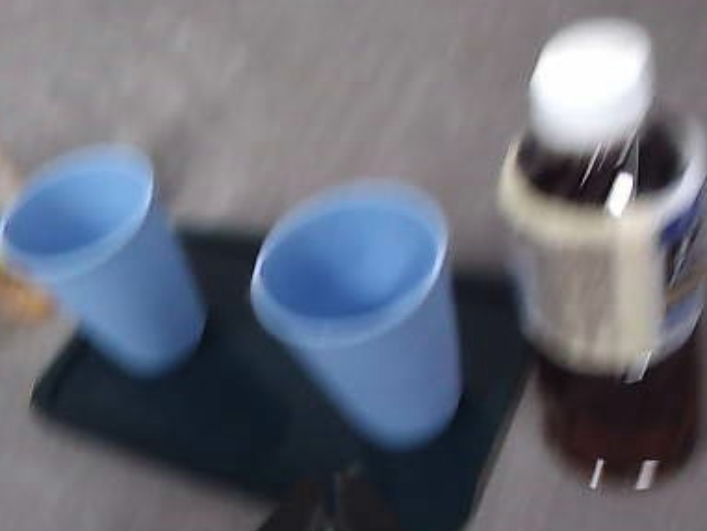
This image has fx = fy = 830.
Point column 424, row 348 and point column 251, row 138: which of them is farther from the lens? Tell me briefly. Point column 251, row 138 is further away.
how much deeper in the frame is point column 418, row 442 than point column 550, row 192
Tell me briefly. Point column 418, row 442 is farther by 5.8 inches.
Can you tell how far point column 379, row 158 is from the camera? Tell me briefly. The camera is 21.6 inches from point column 379, row 158.
